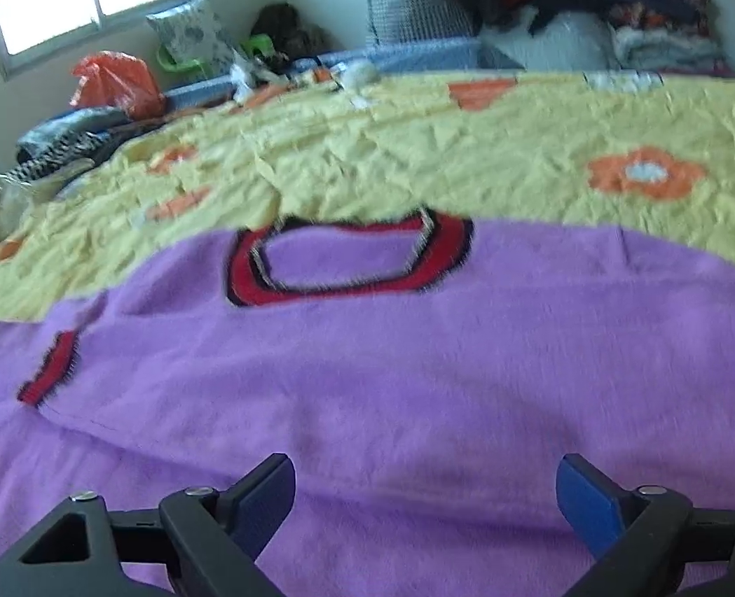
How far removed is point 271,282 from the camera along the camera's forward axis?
13.09 inches

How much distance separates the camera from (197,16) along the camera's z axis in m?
2.269

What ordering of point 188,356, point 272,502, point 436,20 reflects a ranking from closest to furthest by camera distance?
point 272,502 → point 188,356 → point 436,20

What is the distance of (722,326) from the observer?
190mm

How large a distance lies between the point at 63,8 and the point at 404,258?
252.6 cm

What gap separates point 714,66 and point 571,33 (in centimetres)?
59.8

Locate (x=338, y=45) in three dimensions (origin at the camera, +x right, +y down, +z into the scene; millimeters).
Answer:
(-201, -1466, 2795)

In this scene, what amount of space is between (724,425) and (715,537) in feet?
0.356

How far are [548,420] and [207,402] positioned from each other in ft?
0.526

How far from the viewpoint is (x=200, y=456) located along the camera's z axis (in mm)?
220

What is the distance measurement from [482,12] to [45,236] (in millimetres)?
1756

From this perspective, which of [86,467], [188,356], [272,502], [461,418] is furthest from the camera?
[188,356]

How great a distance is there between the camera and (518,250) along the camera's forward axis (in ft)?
0.940

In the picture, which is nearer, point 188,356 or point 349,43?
point 188,356

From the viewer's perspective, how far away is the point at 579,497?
0.104m

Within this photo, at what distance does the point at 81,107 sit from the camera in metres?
1.373

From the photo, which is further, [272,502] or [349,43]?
[349,43]

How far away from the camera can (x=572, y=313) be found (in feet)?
0.769

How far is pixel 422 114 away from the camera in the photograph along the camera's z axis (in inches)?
22.93

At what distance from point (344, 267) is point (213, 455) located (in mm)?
145

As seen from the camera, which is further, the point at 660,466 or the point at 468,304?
the point at 468,304

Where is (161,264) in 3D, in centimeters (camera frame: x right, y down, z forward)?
(-15.2, -2.7, 36.6)

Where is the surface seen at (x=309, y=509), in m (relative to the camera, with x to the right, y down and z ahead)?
(-0.023, 0.078, 0.185)
